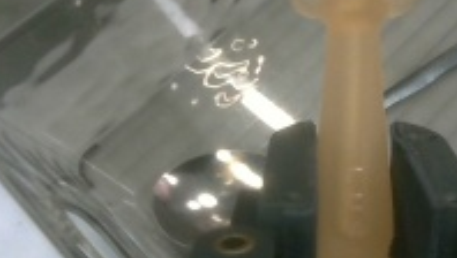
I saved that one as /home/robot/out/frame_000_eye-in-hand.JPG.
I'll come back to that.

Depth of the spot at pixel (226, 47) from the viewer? 219 mm from the camera.
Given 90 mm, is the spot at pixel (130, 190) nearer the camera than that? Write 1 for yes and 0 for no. 0
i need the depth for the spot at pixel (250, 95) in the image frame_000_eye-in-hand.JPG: 210 mm, roughly.
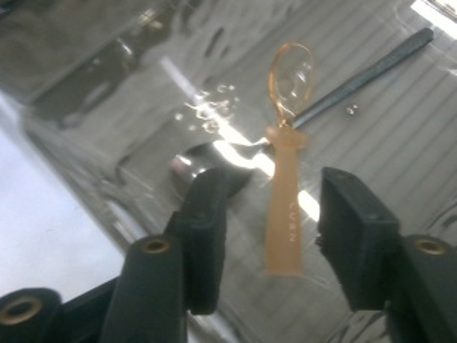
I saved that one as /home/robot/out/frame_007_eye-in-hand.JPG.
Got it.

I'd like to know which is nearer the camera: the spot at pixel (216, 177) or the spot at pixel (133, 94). The spot at pixel (216, 177) is closer.
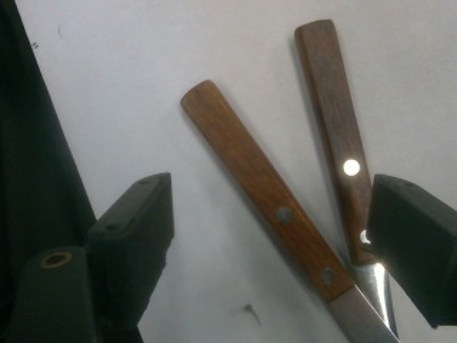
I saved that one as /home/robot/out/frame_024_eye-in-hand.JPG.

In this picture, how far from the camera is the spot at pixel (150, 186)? It's roughly 89 mm from the lens.
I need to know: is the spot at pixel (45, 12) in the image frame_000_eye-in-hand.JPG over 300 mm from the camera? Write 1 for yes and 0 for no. 0
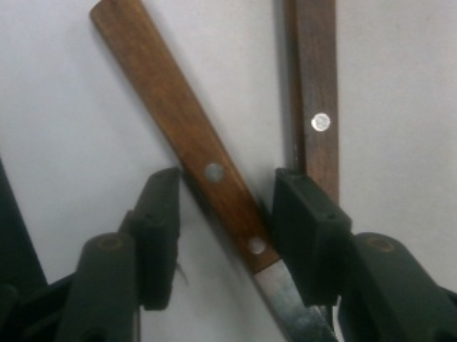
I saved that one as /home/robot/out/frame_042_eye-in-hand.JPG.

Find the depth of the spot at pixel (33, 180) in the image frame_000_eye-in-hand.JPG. 145 mm, roughly.
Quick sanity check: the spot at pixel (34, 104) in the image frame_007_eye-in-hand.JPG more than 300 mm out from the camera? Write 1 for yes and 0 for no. 0
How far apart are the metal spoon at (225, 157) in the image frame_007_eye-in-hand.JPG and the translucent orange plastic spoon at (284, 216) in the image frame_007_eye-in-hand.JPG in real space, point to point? Around 46 mm, point to point.
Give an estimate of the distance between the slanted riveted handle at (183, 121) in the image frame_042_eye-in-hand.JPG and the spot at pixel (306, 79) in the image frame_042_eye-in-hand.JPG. roughly 41 mm
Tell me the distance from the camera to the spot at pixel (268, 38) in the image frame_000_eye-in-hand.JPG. That's 218 mm.
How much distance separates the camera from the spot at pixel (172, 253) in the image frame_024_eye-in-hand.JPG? Close to 132 mm.
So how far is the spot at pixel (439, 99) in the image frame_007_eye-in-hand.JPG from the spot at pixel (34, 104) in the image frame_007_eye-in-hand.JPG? I get 212 mm.
